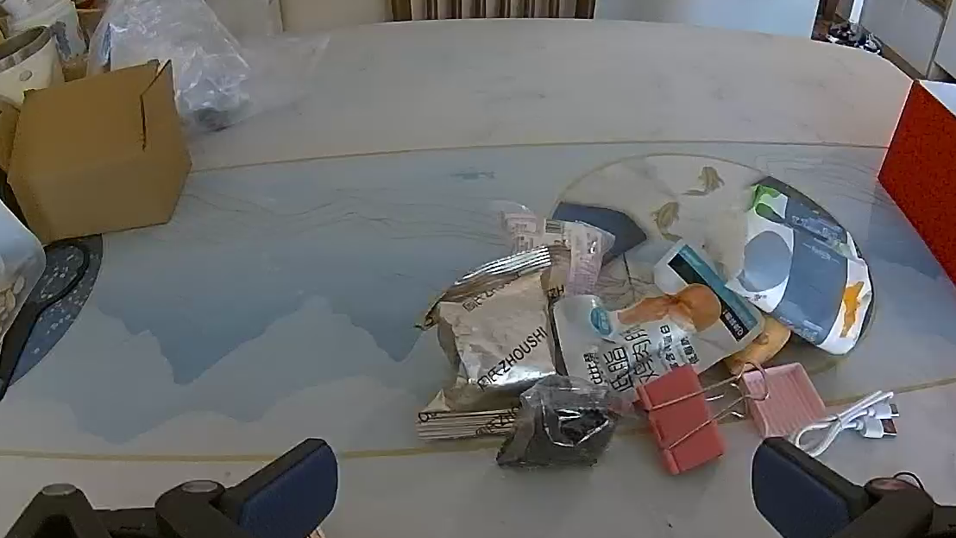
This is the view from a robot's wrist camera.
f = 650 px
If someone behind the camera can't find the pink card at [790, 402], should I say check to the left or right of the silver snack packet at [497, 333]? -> Right.
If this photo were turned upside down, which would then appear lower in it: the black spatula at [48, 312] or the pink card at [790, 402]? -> The black spatula.
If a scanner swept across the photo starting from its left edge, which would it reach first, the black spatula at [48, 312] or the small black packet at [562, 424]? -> The black spatula.
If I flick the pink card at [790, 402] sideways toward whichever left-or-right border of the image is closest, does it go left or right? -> Right.
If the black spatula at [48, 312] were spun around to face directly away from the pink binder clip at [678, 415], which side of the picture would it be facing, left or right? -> Left.
